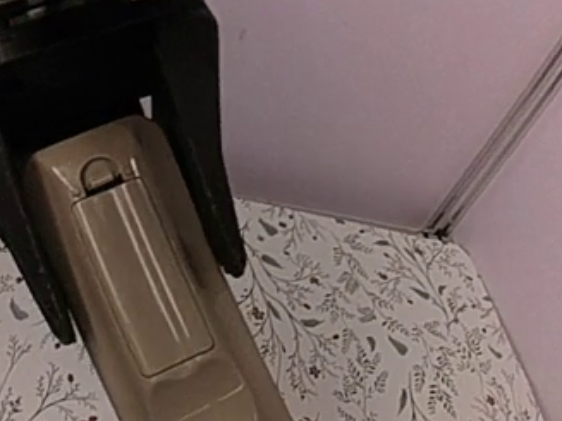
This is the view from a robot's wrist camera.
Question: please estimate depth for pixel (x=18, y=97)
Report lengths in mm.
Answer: Around 170 millimetres.

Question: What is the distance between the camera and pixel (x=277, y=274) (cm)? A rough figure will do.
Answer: Around 71 centimetres.

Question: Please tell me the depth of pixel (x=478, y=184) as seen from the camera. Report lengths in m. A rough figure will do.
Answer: Around 0.91 metres.

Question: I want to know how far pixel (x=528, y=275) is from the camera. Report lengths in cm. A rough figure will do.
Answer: Around 79 centimetres.

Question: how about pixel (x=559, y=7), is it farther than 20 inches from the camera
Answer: Yes.

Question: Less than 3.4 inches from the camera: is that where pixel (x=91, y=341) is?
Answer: No.

